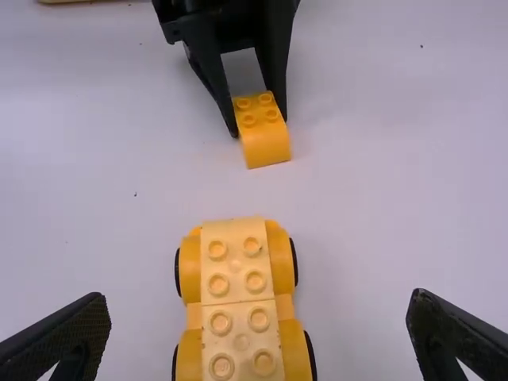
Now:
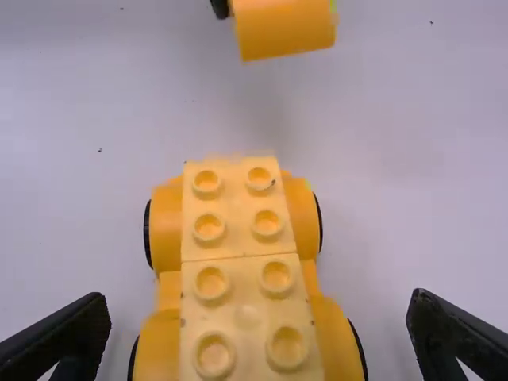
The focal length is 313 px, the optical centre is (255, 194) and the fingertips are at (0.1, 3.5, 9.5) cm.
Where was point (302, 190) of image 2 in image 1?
[282, 239]
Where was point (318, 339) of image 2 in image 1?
[284, 356]
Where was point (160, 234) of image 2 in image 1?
[187, 276]
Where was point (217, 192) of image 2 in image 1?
[223, 256]
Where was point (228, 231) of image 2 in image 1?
[230, 285]
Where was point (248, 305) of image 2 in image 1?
[242, 335]
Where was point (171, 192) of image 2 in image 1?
[193, 243]
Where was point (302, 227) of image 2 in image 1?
[282, 269]
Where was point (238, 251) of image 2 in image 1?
[236, 299]
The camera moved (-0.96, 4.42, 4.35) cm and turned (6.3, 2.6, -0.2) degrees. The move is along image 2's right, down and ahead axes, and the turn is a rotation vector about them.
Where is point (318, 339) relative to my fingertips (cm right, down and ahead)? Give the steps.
In image 1: (284, 356)
Lens distortion: small
With the camera's turn undone = (284, 356) rotated by (-6.3, -2.6, 0.2) degrees = (271, 402)
Parallax in y = 402 - 339 = 63 px
Pixels from centre = 402 - 194 = 208 px
Depth = (focal length * move down - pixels from centre * move ahead) / parallax = (313 * 4.42 - 208 * 4.35) / 63 = (1383.46 - 904.8) / 63 = 478.66 / 63 = 7.6 cm
Right of the camera = (x - centre x) * depth / focal length = (318 - 255) * 7.6 / 313 = 1.5 cm
Down from the camera = (y - centre y) * depth / focal length = (339 - 194) * 7.6 / 313 = 3.5 cm
Offset = (right, down, depth) - fingertips = (1.5, 3.5, 7.6) - (0.1, 3.5, 9.5) = (1.4, 0.0, -1.9) cm
Would the fingertips close on that exact spot? yes
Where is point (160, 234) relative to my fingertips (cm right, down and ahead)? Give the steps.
In image 1: (187, 276)
Lens distortion: small
With the camera's turn undone = (187, 276) rotated by (-6.3, -2.6, 0.2) degrees = (169, 315)
Parallax in y = 315 - 234 = 81 px
Pixels from centre = 315 - 194 = 121 px
Depth = (focal length * move down - pixels from centre * move ahead) / parallax = (313 * 4.42 - 121 * 4.35) / 81 = (1383.46 - 526.35) / 81 = 857.11 / 81 = 10.6 cm
Right of the camera = (x - centre x) * depth / focal length = (160 - 255) * 10.6 / 313 = -3.2 cm
Down from the camera = (y - centre y) * depth / focal length = (234 - 194) * 10.6 / 313 = 1.4 cm
Offset = (right, down, depth) - fingertips = (-3.2, 1.4, 10.6) - (0.1, 3.5, 9.5) = (-3.3, -2.1, 1.1) cm
Would the fingertips close on that exact spot? no
